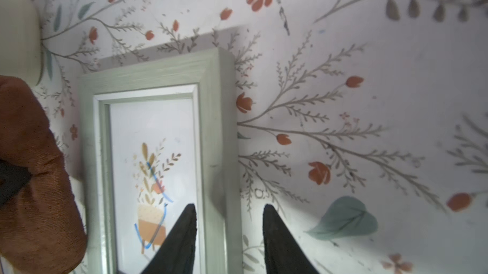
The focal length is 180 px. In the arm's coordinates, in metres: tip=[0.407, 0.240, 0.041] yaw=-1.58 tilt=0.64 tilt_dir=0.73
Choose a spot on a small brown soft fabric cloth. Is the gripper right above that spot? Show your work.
Small brown soft fabric cloth: pixel (42, 239)
Where the gripper would land: (246, 197)
Gap right in the image ≈ -0.152 m
Gap up in the image ≈ -0.043 m
Image right, in the arm's axes = (cos(yaw), sin(yaw)) = (cos(-1.58), sin(-1.58)) = (-0.009, -1.000)
Image up, in the arm's axes = (-sin(yaw), cos(yaw)) = (1.000, -0.009)
Move = gap right × image right + gap up × image up = -0.152 × (-0.009, -1.000) + (-0.043) × (1.000, -0.009) = (-0.042, 0.152) m
Goal = tip + move = (0.407, 0.240) + (-0.042, 0.152) = (0.365, 0.392) m
Distance to move = √((-0.042)² + 0.152²) = 0.158 m
Lined up (within 0.02 m)? 0.158 ≥ 0.02, so no
